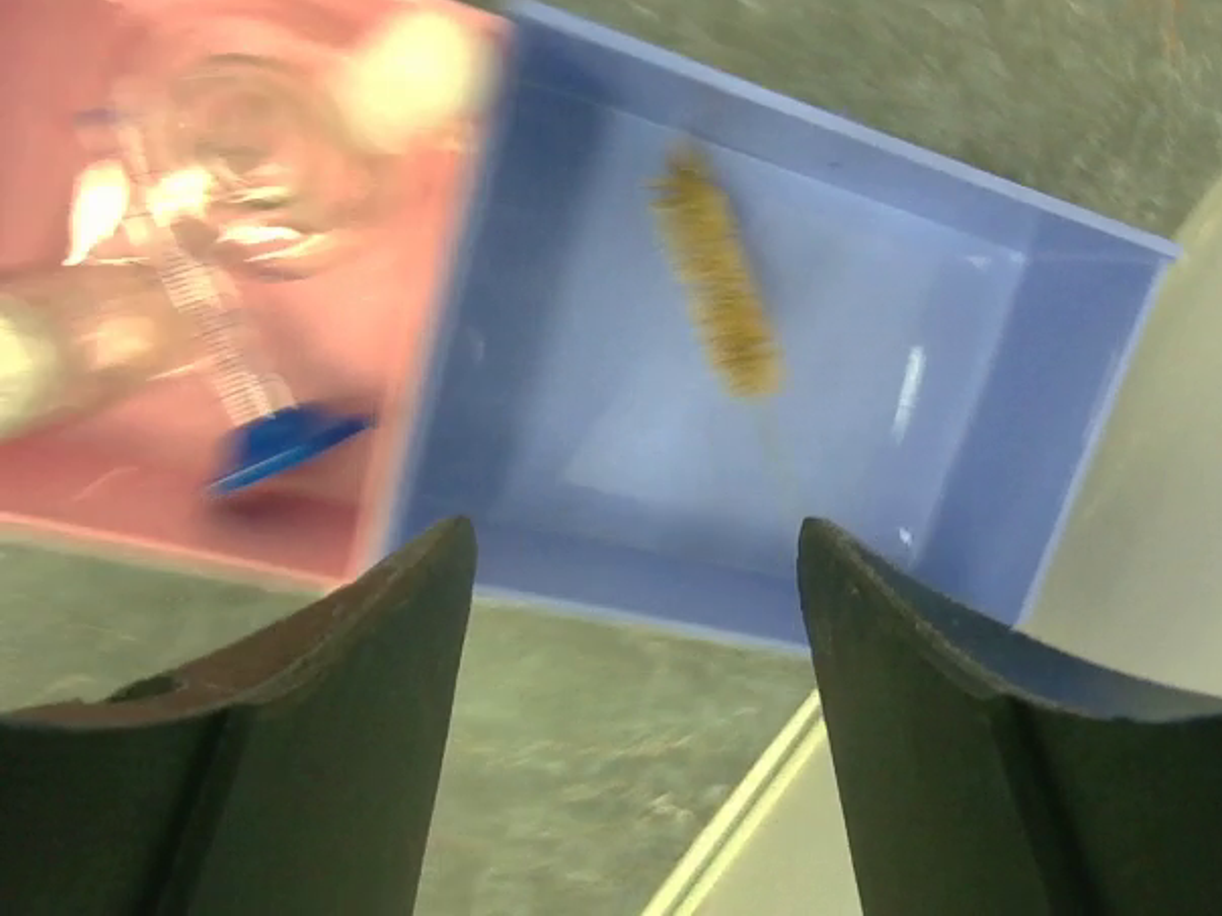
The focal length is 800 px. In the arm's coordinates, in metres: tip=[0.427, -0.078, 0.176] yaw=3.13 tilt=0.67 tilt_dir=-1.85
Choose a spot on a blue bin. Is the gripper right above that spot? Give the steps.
Blue bin: pixel (973, 369)
Spot straight below the gripper: (552, 396)
Error right in the picture ≈ 0.177 m
Error up in the picture ≈ 0.005 m
Picture right, in the arm's axes = (cos(yaw), sin(yaw)) = (cos(3.13), sin(3.13)) = (-1.000, 0.012)
Picture up, in the arm's axes = (-sin(yaw), cos(yaw)) = (-0.012, -1.000)
Move = error right × picture right + error up × picture up = 0.177 × (-1.000, 0.012) + 0.005 × (-0.012, -1.000) = (-0.177, -0.003) m
Target = tip + move = (0.427, -0.078) + (-0.177, -0.003) = (0.250, -0.081) m
Distance to move = √((-0.177)² + (-0.003)²) = 0.177 m
Lined up (within 0.02 m)? 0.177 ≥ 0.02, so no
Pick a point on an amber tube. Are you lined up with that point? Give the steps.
Amber tube: pixel (720, 278)
Spot straight below the gripper: (552, 396)
Error right in the picture ≈ 0.063 m
Error up in the picture ≈ 0.044 m
Picture right, in the arm's axes = (cos(yaw), sin(yaw)) = (cos(3.13), sin(3.13)) = (-1.000, 0.012)
Picture up, in the arm's axes = (-sin(yaw), cos(yaw)) = (-0.012, -1.000)
Move = error right × picture right + error up × picture up = 0.063 × (-1.000, 0.012) + 0.044 × (-0.012, -1.000) = (-0.064, -0.043) m
Target = tip + move = (0.427, -0.078) + (-0.064, -0.043) = (0.363, -0.121) m
Distance to move = √((-0.064)² + (-0.043)²) = 0.077 m
Lined up (within 0.02 m)? 0.077 ≥ 0.02, so no
